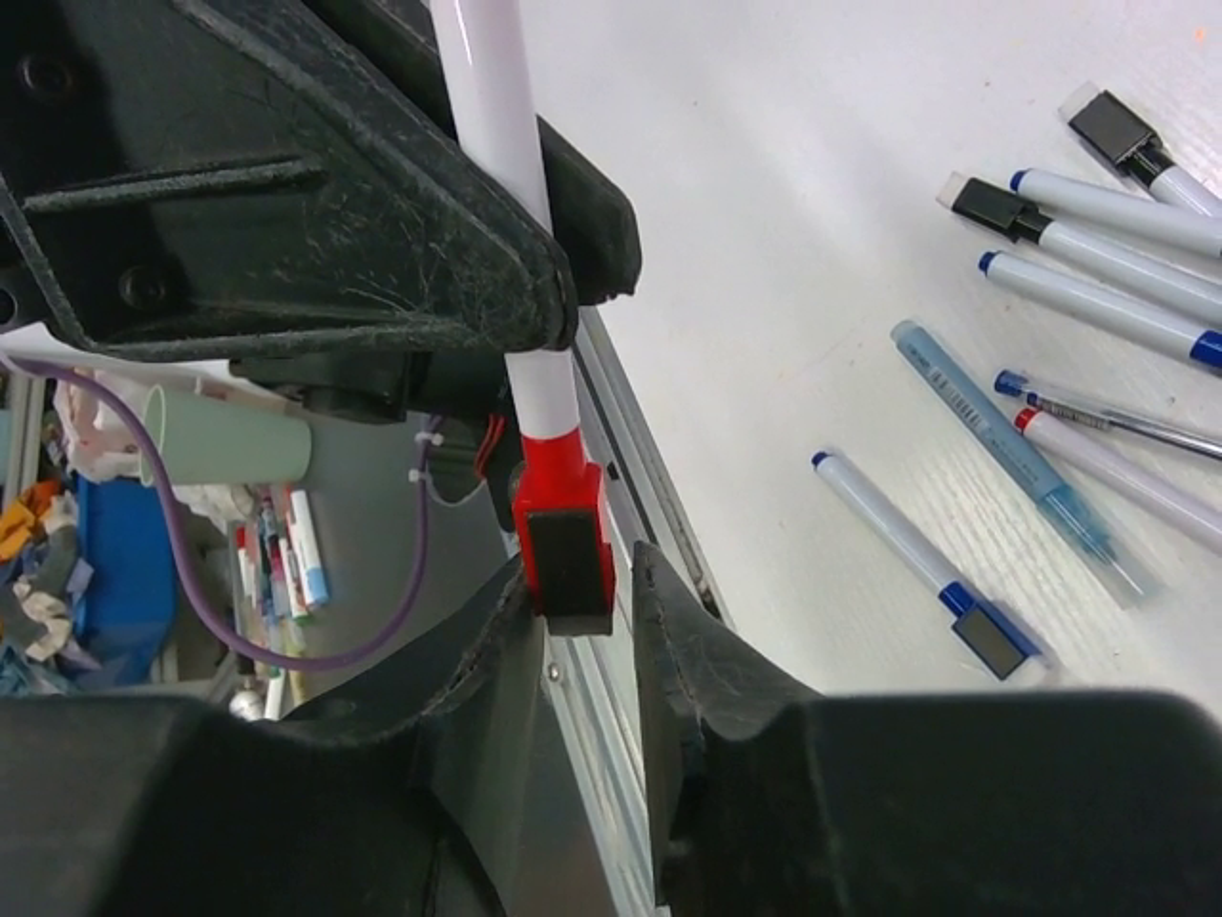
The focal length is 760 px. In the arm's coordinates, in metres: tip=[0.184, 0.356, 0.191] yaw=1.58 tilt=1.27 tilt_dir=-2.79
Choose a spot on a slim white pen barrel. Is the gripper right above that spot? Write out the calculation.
Slim white pen barrel: pixel (1159, 497)
Where the gripper would land: (944, 595)
Gap right in the picture ≈ 0.065 m
Gap up in the picture ≈ 0.022 m
Picture right, in the arm's axes = (cos(yaw), sin(yaw)) = (cos(1.58), sin(1.58)) = (-0.009, 1.000)
Picture up, in the arm's axes = (-sin(yaw), cos(yaw)) = (-1.000, -0.009)
Move = gap right × picture right + gap up × picture up = 0.065 × (-0.009, 1.000) + 0.022 × (-1.000, -0.009) = (-0.023, 0.065) m
Target = tip + move = (0.184, 0.356) + (-0.023, 0.065) = (0.161, 0.421) m
Distance to move = √((-0.023)² + 0.065²) = 0.069 m
Lined up (within 0.02 m)? 0.069 ≥ 0.02, so no
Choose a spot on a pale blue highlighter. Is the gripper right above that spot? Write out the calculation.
Pale blue highlighter: pixel (1051, 491)
Where the gripper would land: (944, 595)
Gap right in the picture ≈ 0.038 m
Gap up in the picture ≈ 0.029 m
Picture right, in the arm's axes = (cos(yaw), sin(yaw)) = (cos(1.58), sin(1.58)) = (-0.009, 1.000)
Picture up, in the arm's axes = (-sin(yaw), cos(yaw)) = (-1.000, -0.009)
Move = gap right × picture right + gap up × picture up = 0.038 × (-0.009, 1.000) + 0.029 × (-1.000, -0.009) = (-0.029, 0.038) m
Target = tip + move = (0.184, 0.356) + (-0.029, 0.038) = (0.155, 0.394) m
Distance to move = √((-0.029)² + 0.038²) = 0.048 m
Lined up (within 0.02 m)? 0.048 ≥ 0.02, so no
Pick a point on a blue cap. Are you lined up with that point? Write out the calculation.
Blue cap: pixel (1007, 383)
Where the gripper would land: (944, 595)
Gap right in the picture ≈ 0.030 m
Gap up in the picture ≈ 0.067 m
Picture right, in the arm's axes = (cos(yaw), sin(yaw)) = (cos(1.58), sin(1.58)) = (-0.009, 1.000)
Picture up, in the arm's axes = (-sin(yaw), cos(yaw)) = (-1.000, -0.009)
Move = gap right × picture right + gap up × picture up = 0.030 × (-0.009, 1.000) + 0.067 × (-1.000, -0.009) = (-0.067, 0.029) m
Target = tip + move = (0.184, 0.356) + (-0.067, 0.029) = (0.117, 0.385) m
Distance to move = √((-0.067)² + 0.029²) = 0.073 m
Lined up (within 0.02 m)? 0.073 ≥ 0.02, so no
